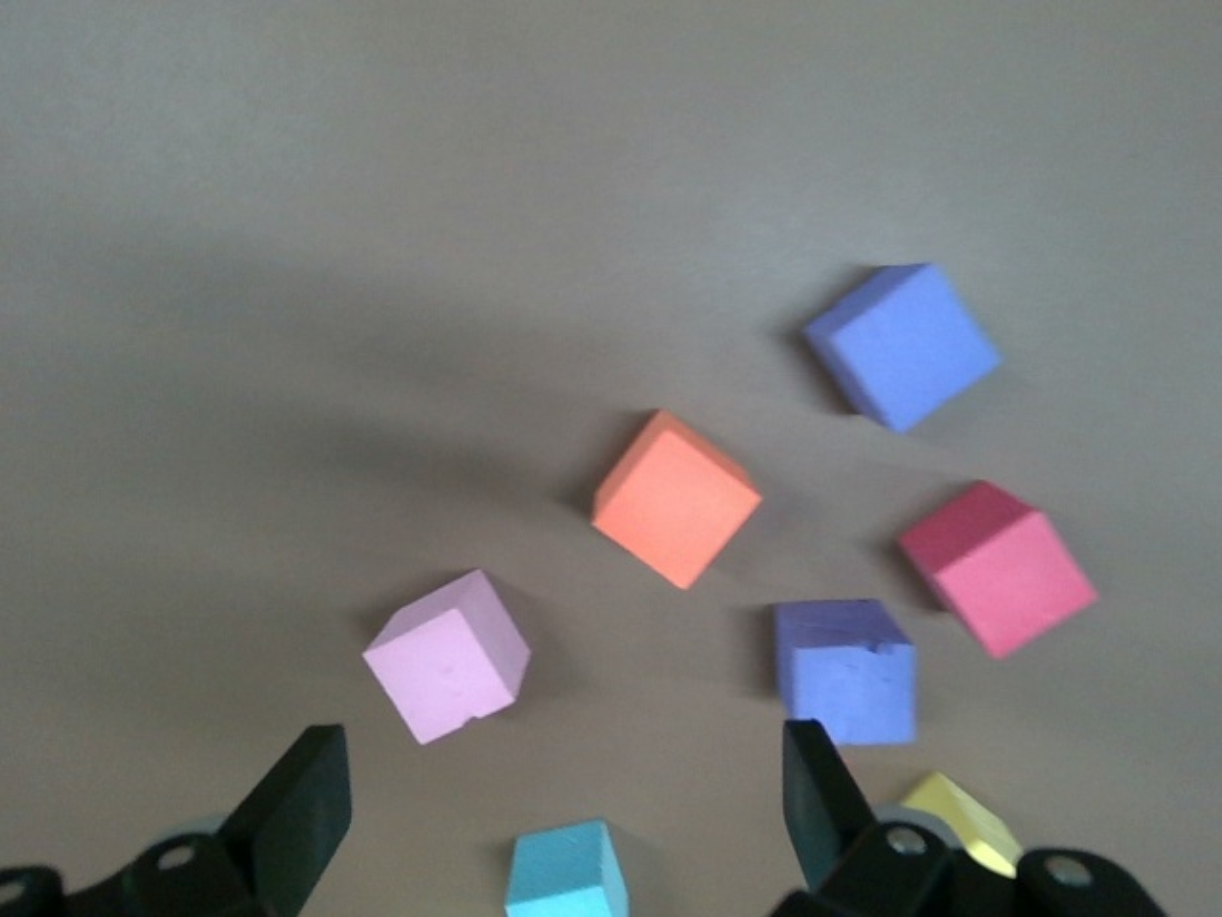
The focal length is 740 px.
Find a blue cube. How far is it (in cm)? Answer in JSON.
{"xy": [566, 874], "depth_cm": 43.9}
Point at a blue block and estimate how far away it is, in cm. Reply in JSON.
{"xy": [902, 344], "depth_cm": 35.0}
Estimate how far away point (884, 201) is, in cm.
38.9
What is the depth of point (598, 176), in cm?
39.0
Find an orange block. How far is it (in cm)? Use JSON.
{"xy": [673, 501], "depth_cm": 36.7}
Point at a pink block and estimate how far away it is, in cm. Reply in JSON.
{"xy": [990, 553], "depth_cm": 37.3}
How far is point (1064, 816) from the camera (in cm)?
46.8
